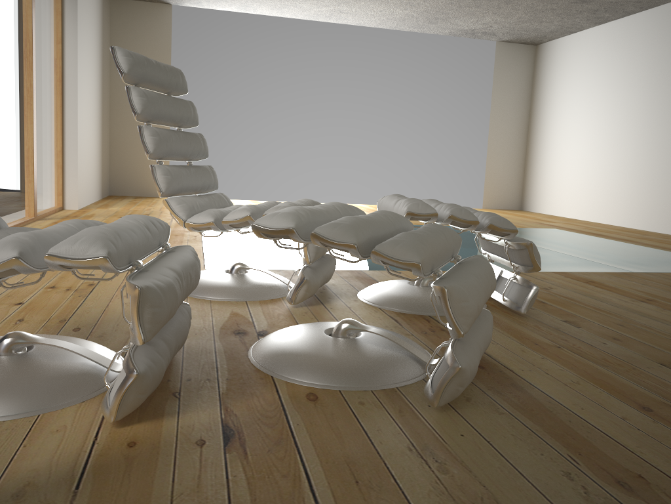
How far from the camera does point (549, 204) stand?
27.0 ft

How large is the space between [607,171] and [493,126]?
6.57 feet

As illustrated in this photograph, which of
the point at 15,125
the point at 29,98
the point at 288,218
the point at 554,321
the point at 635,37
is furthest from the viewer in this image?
the point at 635,37

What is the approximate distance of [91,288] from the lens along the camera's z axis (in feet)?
7.81

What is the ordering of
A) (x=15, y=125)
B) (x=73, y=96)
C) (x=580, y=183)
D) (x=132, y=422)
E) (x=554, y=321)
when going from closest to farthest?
(x=132, y=422) → (x=554, y=321) → (x=15, y=125) → (x=73, y=96) → (x=580, y=183)

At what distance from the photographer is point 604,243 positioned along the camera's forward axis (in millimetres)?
4962

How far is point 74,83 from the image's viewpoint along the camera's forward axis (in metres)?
5.32

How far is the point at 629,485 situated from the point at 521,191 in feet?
27.0

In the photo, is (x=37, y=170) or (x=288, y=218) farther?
(x=37, y=170)

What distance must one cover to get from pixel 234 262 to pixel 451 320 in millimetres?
2016

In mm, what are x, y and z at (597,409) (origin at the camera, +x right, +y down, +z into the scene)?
(639, 425, 1415)

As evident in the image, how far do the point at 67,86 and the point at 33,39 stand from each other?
103cm

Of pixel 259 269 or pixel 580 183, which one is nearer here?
pixel 259 269

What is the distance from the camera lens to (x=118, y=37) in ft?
23.9

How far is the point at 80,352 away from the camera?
4.67 feet

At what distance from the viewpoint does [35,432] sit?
3.78ft

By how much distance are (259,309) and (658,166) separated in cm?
570

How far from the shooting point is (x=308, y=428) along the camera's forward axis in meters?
1.23

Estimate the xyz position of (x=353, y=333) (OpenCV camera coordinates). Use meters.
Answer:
(0.05, 0.28, 1.68)

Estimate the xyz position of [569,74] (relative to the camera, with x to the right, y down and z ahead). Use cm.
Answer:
(316, -216, 784)

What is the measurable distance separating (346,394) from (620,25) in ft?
23.2

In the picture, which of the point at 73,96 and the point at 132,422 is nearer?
the point at 132,422

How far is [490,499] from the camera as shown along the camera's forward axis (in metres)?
1.00
